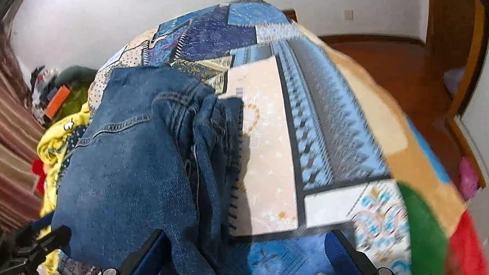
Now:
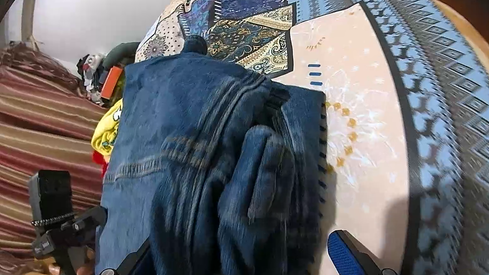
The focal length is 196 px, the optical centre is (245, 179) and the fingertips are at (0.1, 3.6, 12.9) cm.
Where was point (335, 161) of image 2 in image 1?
[248, 129]
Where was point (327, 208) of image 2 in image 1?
[243, 150]
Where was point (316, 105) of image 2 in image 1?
[238, 103]
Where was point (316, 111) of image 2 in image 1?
[238, 106]
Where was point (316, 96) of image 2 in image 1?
[238, 100]
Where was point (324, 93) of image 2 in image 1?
[243, 101]
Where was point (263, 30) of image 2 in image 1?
[208, 70]
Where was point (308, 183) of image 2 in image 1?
[232, 135]
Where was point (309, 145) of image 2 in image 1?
[233, 118]
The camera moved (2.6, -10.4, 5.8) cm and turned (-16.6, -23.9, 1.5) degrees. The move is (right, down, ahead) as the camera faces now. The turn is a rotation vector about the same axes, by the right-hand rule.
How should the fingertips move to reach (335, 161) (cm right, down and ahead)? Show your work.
In image 1: (248, 129)
Lens distortion: small
With the camera's turn undone = (248, 129) rotated by (16.6, 23.9, -1.5) degrees = (340, 50)
Disparity in y = 50 - 161 = -111 px
Pixels from centre = 50 - 179 = -129 px
Depth = (focal length * move down - pixels from centre * move ahead) / disparity = (196 * (-10.4) - (-129) * 5.8) / (-111) = (-2038.4 - (-748.2)) / (-111) = -1290.2 / (-111) = 11.6 cm
Right of the camera: about 5.8 cm
Down from the camera: about -1.1 cm
Offset = (right, down, depth) - fingertips = (5.8, -1.1, 11.6) - (0.1, 3.6, 12.9) = (5.7, -4.7, -1.3) cm
Would the fingertips close on that exact spot? no
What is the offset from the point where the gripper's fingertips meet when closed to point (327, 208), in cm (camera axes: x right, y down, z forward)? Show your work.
In image 1: (243, 150)
Lens distortion: small
With the camera's turn undone = (243, 150) rotated by (16.6, 23.9, -1.5) degrees = (332, 80)
Disparity in y = 80 - 208 = -128 px
Pixels from centre = 80 - 179 = -99 px
Depth = (focal length * move down - pixels from centre * move ahead) / disparity = (196 * (-10.4) - (-99) * 5.8) / (-128) = (-2038.4 - (-574.2)) / (-128) = -1464.2 / (-128) = 11.4 cm
Right of the camera: about 5.1 cm
Down from the camera: about 1.8 cm
Offset = (right, down, depth) - fingertips = (5.1, 1.8, 11.4) - (0.1, 3.6, 12.9) = (5.0, -1.8, -1.5) cm
Would the fingertips close on that exact spot? no
